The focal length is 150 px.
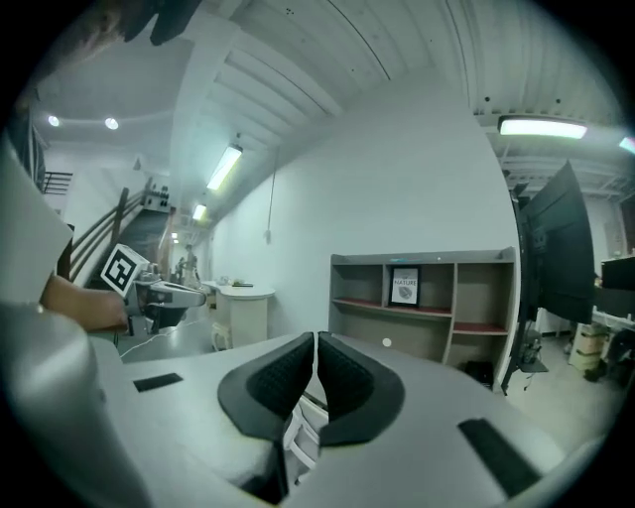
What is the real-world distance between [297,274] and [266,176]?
5.120 ft

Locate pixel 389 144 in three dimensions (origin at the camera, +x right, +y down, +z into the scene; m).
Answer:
(0.471, -0.757, 0.795)

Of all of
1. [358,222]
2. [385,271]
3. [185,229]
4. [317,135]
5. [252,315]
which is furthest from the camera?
[185,229]

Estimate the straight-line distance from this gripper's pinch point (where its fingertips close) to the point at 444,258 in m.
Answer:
0.70

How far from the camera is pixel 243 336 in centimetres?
100.5

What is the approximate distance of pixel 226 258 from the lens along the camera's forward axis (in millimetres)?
2712

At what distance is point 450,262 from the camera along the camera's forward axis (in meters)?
0.49

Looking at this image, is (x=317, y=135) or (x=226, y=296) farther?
(x=317, y=135)

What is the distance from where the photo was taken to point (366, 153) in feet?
2.98

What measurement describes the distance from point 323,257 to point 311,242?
18.9 centimetres

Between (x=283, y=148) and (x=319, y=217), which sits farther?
(x=283, y=148)

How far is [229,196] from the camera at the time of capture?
3078 mm

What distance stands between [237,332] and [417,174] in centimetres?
163.1

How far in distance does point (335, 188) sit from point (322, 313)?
0.95m

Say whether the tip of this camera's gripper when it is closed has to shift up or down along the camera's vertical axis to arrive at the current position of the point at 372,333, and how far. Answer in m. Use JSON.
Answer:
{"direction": "down", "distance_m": 0.402}

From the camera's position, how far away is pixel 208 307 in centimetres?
138.0

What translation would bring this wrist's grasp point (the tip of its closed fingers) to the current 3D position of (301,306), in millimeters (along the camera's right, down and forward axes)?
(-143, 359, 1116)

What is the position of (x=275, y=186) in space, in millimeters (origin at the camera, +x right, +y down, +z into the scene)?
(-538, -888, 1696)

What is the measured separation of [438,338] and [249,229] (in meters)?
2.34

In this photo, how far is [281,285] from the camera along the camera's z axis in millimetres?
1426

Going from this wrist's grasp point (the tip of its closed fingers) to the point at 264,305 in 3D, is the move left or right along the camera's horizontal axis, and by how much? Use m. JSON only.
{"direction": "left", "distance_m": 0.429}

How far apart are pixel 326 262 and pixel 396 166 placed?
796 mm

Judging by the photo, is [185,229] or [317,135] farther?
[185,229]

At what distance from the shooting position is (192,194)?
8.930 ft

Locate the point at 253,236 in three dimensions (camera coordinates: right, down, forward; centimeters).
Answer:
(-89.7, -28.9, 193.3)

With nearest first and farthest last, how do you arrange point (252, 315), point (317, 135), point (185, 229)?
point (252, 315)
point (317, 135)
point (185, 229)

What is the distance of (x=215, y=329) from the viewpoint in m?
1.15
